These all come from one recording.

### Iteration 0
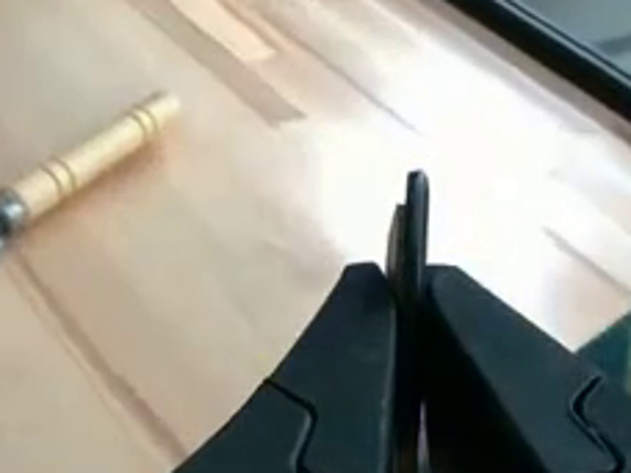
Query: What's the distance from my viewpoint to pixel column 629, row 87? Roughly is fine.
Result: 0.52 meters
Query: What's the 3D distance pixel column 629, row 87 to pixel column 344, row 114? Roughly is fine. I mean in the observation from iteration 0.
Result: 0.18 meters
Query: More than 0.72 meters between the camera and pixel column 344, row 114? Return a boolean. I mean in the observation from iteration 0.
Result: false

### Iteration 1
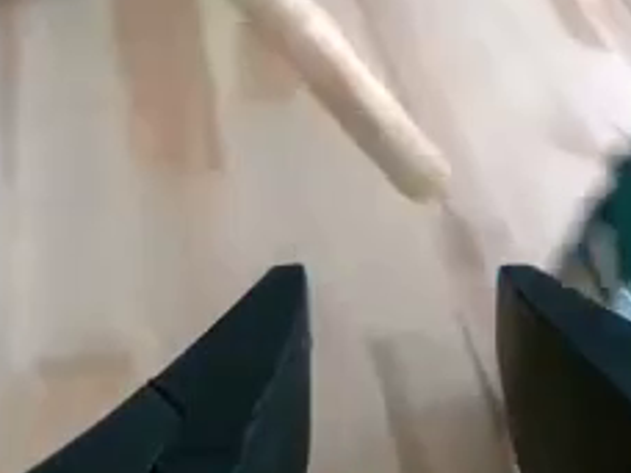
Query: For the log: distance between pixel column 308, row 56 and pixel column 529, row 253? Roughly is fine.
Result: 0.22 meters
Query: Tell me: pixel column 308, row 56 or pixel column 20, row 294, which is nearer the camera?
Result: pixel column 308, row 56
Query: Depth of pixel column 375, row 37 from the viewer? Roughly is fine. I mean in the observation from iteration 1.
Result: 0.48 meters
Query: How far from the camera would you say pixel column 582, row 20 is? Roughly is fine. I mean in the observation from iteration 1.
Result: 0.57 meters

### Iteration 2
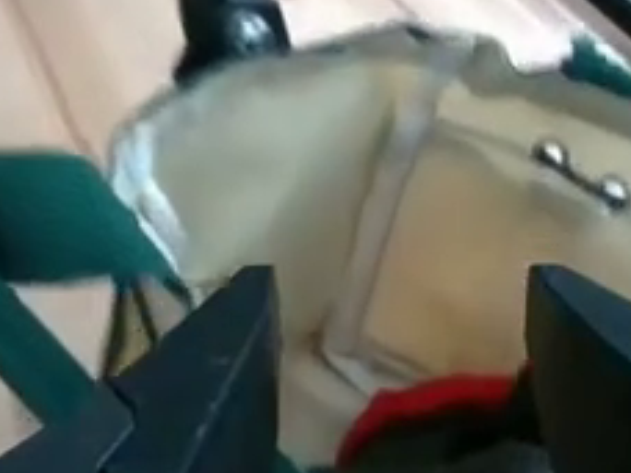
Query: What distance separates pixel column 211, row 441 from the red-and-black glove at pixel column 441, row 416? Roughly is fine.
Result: 0.14 meters
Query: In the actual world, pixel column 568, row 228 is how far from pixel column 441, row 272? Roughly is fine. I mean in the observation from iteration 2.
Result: 0.04 meters
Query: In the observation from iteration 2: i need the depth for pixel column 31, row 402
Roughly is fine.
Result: 0.15 meters
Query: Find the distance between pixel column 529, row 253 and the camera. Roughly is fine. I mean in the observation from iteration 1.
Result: 0.41 meters
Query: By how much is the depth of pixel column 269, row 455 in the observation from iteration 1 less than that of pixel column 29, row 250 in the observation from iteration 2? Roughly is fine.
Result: 0.08 meters
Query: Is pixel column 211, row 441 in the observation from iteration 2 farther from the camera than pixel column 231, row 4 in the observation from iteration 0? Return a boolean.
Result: false
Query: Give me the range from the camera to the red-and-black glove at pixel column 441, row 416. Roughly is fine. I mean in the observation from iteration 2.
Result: 0.21 meters
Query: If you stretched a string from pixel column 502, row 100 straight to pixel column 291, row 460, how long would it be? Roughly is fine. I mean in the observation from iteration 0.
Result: 0.46 meters
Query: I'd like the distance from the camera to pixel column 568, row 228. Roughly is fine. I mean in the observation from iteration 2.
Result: 0.24 meters
